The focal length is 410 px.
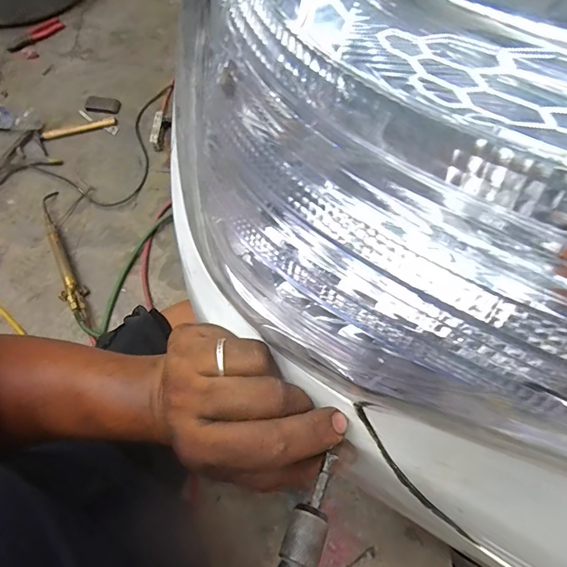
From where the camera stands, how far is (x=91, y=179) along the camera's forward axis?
1045 mm

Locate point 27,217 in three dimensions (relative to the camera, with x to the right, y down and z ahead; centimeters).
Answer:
(-64.1, -16.4, 95.6)

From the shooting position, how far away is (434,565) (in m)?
0.794

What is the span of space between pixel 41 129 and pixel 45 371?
1.058m

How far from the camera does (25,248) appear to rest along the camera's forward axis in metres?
0.972

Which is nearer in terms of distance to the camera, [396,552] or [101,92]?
[396,552]

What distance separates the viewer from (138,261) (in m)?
0.971

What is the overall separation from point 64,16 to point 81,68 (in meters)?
0.260

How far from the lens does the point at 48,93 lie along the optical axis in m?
1.083

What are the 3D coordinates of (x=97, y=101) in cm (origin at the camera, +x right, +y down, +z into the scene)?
(-54.4, -53.2, 112.6)

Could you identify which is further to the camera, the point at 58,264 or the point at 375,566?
the point at 58,264

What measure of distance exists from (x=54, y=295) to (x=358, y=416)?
922 mm

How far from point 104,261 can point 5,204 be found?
1.056ft

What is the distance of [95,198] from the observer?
3.327 ft

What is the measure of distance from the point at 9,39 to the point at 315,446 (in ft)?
5.196

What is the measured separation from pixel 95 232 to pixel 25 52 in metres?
0.766

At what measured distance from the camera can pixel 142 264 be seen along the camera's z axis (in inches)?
38.20

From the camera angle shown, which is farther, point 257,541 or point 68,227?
point 68,227

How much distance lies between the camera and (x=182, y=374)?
22.0 cm

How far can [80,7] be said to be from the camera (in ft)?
4.366

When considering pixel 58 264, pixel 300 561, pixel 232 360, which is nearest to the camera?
pixel 300 561

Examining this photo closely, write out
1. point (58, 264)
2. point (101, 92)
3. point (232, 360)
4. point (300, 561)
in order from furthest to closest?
1. point (101, 92)
2. point (58, 264)
3. point (232, 360)
4. point (300, 561)

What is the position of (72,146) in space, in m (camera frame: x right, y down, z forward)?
(-0.597, -0.388, 1.089)
